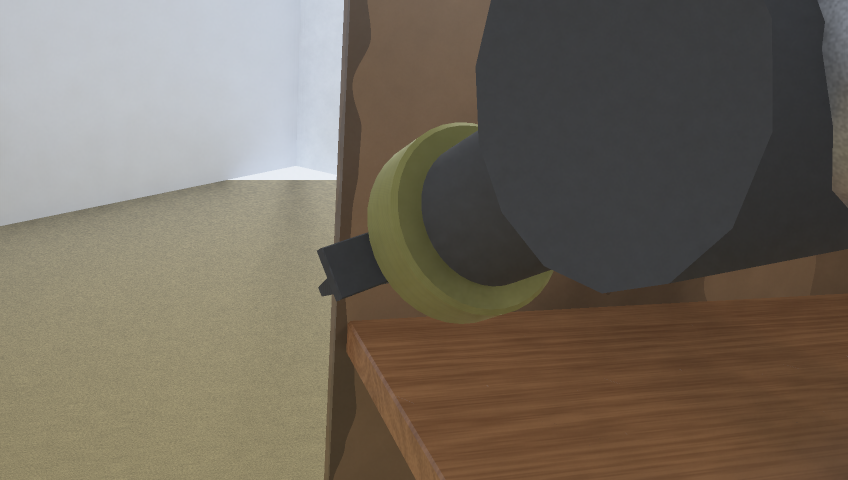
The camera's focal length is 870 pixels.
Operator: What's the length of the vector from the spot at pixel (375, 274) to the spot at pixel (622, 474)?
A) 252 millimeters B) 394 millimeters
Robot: A) 252 millimeters
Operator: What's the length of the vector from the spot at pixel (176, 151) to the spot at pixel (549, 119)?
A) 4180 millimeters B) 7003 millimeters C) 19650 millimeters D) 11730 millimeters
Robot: A) 4180 millimeters
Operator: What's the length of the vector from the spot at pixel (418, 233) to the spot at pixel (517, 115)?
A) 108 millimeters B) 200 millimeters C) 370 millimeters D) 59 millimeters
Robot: A) 108 millimeters
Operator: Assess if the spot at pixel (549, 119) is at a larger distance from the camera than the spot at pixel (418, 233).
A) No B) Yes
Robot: A) No
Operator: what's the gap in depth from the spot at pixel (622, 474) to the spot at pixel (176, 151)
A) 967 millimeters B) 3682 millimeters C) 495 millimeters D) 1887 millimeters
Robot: B) 3682 millimeters
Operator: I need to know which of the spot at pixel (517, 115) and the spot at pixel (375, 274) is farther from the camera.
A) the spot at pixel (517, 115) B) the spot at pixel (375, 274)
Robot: B) the spot at pixel (375, 274)
